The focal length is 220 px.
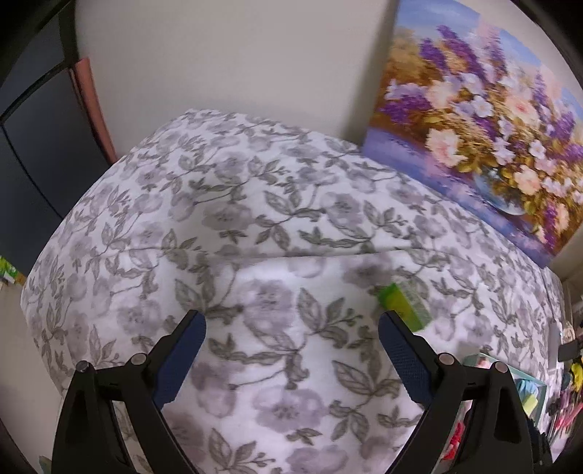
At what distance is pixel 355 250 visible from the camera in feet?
0.975

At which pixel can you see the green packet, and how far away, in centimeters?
(405, 305), 22.0 centimeters

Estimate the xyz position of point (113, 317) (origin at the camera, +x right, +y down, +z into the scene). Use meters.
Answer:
(-0.241, 0.091, 0.225)

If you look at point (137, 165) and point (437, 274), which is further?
point (137, 165)

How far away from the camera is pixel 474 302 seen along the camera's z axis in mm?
260

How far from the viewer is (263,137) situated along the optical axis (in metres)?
0.425

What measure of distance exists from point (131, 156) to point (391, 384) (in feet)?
2.143

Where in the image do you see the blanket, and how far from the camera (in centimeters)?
(219, 219), 31.3 centimeters

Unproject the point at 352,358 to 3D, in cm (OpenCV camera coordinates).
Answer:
(7.0, 12.3, 22.6)

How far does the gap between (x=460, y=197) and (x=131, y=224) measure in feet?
2.031

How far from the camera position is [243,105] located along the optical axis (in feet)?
1.600

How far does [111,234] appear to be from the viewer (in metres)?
0.289

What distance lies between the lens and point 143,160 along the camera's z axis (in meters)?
0.389

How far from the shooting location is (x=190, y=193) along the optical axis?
338 mm

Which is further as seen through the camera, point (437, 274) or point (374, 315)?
point (437, 274)

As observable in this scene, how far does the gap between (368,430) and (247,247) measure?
0.276 m

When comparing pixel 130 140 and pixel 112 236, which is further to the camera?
pixel 130 140

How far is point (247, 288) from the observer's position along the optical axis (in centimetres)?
26.2

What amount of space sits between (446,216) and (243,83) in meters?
0.551
